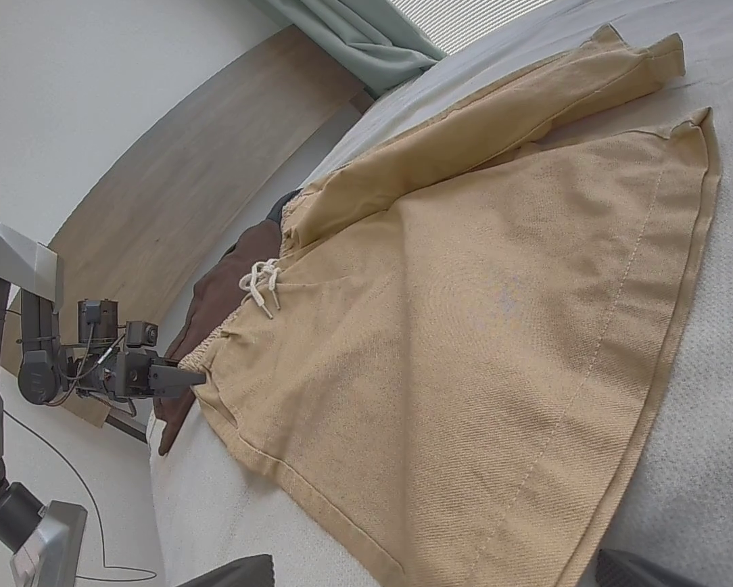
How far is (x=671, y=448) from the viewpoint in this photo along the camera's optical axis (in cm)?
6.0

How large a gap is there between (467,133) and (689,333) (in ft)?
0.63

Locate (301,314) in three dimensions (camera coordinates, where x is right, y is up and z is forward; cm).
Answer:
(-5.1, -1.6, 27.8)

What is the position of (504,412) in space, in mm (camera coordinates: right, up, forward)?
(41, -34, 95)

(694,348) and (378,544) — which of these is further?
(378,544)

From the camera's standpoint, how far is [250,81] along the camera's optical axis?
118.5cm

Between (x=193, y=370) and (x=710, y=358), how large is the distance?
1.454ft

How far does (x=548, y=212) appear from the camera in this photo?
0.495 ft

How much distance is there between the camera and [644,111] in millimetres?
157

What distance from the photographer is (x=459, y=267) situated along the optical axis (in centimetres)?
15.7

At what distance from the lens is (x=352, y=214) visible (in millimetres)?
316

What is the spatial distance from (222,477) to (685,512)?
303 millimetres

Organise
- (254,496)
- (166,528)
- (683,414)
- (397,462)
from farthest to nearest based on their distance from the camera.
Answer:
(166,528), (254,496), (397,462), (683,414)

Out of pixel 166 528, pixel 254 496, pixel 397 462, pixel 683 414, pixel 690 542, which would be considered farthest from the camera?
pixel 166 528

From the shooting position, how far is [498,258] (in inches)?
5.87

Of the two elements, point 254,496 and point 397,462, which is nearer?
point 397,462

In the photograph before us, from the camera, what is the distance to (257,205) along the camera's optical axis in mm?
1146

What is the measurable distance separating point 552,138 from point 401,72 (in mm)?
1239

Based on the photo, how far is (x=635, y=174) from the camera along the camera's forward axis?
0.429ft

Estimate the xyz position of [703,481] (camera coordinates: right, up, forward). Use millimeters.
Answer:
(76, -38, 49)

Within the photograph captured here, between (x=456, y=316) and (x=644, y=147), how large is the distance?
0.418ft

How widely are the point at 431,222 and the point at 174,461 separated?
45.4 centimetres

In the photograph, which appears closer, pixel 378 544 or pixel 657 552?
pixel 657 552
